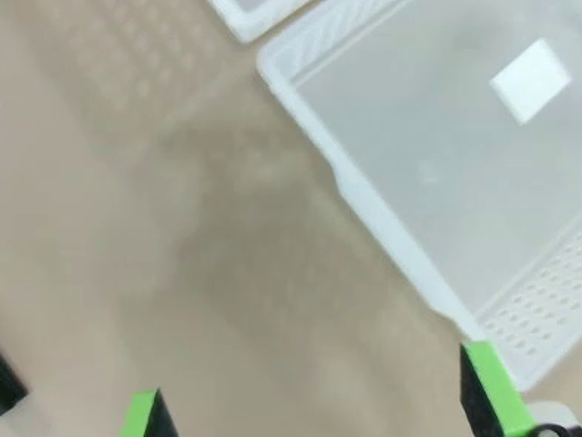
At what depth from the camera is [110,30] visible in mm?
291

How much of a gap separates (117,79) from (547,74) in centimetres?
26.8

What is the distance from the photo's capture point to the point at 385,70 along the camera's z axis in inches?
12.05

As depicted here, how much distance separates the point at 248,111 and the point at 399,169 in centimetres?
9.4

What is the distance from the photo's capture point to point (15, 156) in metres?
0.289

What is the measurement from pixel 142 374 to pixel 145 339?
22mm

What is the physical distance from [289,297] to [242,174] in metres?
0.076

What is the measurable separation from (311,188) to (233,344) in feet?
0.333

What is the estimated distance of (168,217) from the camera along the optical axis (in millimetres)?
301

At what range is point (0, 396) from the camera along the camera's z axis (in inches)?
10.62

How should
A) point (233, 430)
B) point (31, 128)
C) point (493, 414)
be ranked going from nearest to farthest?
point (493, 414), point (31, 128), point (233, 430)

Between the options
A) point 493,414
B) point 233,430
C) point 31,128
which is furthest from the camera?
point 233,430

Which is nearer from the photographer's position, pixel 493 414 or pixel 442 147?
pixel 493 414

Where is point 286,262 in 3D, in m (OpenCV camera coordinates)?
(-0.003, 0.026, 0.309)

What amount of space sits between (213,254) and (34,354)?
129 mm

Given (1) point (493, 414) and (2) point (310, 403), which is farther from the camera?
(2) point (310, 403)

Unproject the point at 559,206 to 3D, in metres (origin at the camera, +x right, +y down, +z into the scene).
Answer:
(0.176, -0.008, 0.323)

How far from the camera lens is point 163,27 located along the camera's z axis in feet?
0.965

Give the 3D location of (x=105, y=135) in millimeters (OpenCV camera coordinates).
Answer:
(-106, -48, 295)

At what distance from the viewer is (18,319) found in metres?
0.295

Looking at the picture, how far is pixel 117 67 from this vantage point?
293 mm

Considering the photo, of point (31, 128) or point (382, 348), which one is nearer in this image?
point (31, 128)

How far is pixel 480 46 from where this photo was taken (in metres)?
0.311
